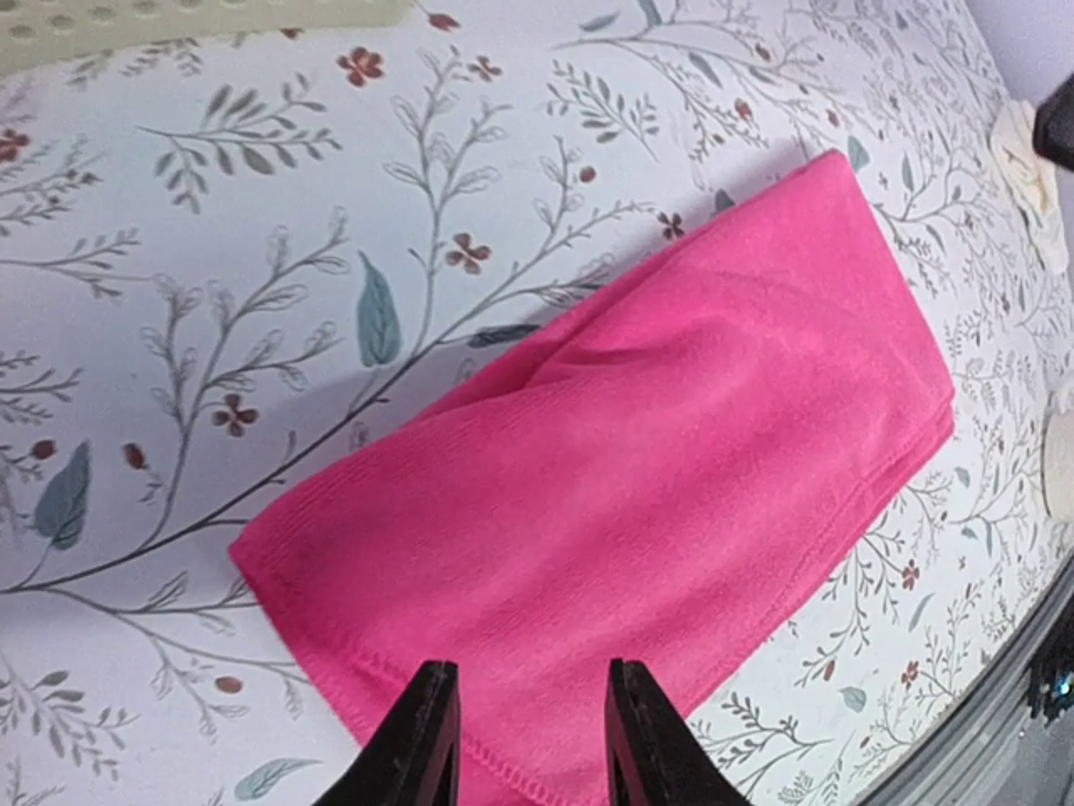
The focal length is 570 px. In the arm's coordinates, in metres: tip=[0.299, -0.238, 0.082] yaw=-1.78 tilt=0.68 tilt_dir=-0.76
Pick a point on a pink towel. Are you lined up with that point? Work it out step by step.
Pink towel: at (643, 487)
Going straight down, the gripper lands at: (449, 609)
Offset right in the picture ~ 0.062 m
Offset up in the picture ~ 0.033 m
Picture right, in the arm's axes = (cos(yaw), sin(yaw)) = (cos(-1.78), sin(-1.78)) = (-0.208, -0.978)
Picture up, in the arm's axes = (-sin(yaw), cos(yaw)) = (0.978, -0.208)
Move = offset right * picture right + offset up * picture up = 0.062 * (-0.208, -0.978) + 0.033 * (0.978, -0.208) = (0.019, -0.067) m
Goal = tip + move = (0.299, -0.238) + (0.019, -0.067) = (0.318, -0.305) m
Length of the move = sqrt(0.019**2 + (-0.067)**2) = 0.070 m
Lined up (within 0.02 m)? 0.070 >= 0.02, so no
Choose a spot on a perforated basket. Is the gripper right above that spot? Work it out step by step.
Perforated basket: at (125, 26)
Going straight down, the gripper lands at: (449, 609)
Offset right in the picture ~ -0.117 m
Offset up in the picture ~ 0.174 m
Picture right, in the arm's axes = (cos(yaw), sin(yaw)) = (cos(-1.78), sin(-1.78)) = (-0.208, -0.978)
Picture up, in the arm's axes = (-sin(yaw), cos(yaw)) = (0.978, -0.208)
Move = offset right * picture right + offset up * picture up = -0.117 * (-0.208, -0.978) + 0.174 * (0.978, -0.208) = (0.195, 0.078) m
Goal = tip + move = (0.299, -0.238) + (0.195, 0.078) = (0.494, -0.160) m
Length of the move = sqrt(0.195**2 + 0.078**2) = 0.210 m
Lined up (within 0.02 m)? 0.210 >= 0.02, so no
